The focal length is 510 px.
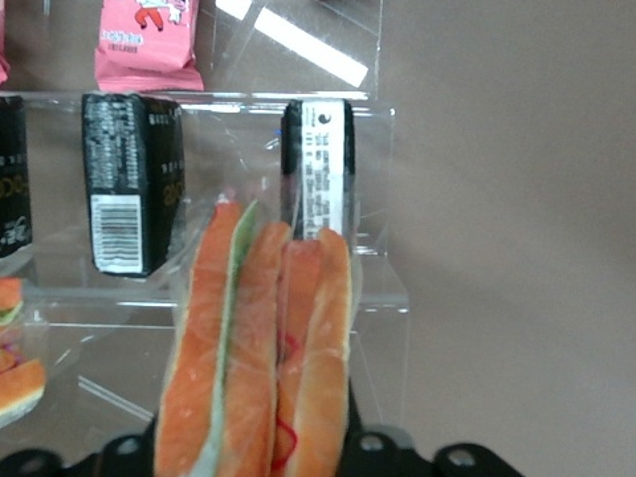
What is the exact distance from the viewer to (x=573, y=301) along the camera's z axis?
36.8cm

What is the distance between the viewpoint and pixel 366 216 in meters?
0.348

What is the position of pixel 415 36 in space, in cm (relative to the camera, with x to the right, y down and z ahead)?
(6.3, -13.0, 32.7)

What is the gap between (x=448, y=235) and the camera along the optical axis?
0.354 m

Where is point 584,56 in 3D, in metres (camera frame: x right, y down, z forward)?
(0.175, -0.120, 0.335)

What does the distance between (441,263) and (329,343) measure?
0.242 meters

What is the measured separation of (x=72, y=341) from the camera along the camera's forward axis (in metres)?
0.353

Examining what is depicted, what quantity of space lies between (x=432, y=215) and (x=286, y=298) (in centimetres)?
22.6

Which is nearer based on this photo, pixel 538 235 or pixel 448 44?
pixel 448 44

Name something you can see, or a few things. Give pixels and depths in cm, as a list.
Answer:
- sandwich (256, 359): 12.3 cm

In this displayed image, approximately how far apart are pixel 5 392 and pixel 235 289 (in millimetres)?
100

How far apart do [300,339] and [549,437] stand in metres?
0.334

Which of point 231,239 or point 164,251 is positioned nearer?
point 231,239

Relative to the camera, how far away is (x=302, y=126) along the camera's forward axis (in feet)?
0.636

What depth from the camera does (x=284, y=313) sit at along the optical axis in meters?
0.140

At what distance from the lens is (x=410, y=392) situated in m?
0.376

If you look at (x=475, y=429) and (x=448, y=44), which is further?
(x=475, y=429)

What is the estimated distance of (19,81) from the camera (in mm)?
318
